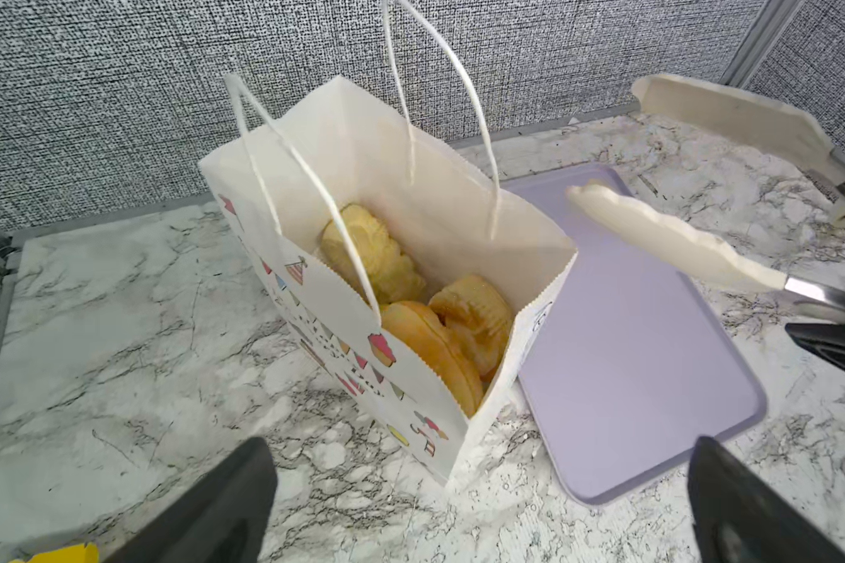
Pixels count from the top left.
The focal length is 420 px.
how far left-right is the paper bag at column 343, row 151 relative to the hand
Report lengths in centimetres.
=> 10.7 cm to the left
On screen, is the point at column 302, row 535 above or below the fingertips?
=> below
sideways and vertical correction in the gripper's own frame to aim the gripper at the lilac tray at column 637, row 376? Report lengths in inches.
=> 7.4 in to the right and 11.0 in down
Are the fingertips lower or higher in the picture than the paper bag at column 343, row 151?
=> lower
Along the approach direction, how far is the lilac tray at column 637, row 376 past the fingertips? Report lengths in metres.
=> 0.294 m
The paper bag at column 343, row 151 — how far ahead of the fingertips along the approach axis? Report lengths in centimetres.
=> 27.8 cm
